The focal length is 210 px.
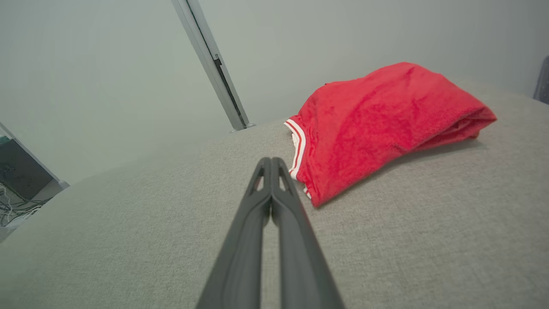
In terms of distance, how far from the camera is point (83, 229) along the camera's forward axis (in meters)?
0.33

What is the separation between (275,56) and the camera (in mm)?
674

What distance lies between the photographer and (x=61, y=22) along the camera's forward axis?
0.63m

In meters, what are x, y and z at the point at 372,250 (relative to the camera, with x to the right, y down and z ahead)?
(0.085, 0.083, 0.178)

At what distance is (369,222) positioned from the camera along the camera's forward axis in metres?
0.20

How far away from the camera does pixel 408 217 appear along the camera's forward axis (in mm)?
191

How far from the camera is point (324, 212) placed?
219 millimetres

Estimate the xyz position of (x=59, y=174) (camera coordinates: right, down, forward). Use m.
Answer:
(-1.073, 0.107, 1.024)

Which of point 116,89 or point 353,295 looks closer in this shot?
point 353,295

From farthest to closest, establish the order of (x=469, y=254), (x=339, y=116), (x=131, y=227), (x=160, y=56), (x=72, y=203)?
(x=160, y=56) → (x=72, y=203) → (x=131, y=227) → (x=339, y=116) → (x=469, y=254)

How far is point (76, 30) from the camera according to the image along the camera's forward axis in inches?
25.21

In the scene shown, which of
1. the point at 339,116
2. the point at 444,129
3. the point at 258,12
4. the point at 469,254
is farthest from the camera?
the point at 258,12

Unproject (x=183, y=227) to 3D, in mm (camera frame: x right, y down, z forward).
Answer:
(-112, 94, 264)

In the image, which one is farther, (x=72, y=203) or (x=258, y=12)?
(x=258, y=12)

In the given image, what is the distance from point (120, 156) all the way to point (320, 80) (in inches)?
35.37

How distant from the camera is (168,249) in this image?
0.24 meters

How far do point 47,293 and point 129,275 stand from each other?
0.425 feet

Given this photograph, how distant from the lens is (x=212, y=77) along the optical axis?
28.16 inches

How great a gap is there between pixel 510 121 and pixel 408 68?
0.457ft

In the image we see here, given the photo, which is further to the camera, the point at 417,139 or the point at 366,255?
the point at 417,139

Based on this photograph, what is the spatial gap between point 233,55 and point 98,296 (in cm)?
66.0

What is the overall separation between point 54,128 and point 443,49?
4.852ft

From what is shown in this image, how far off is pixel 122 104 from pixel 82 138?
30.1 cm
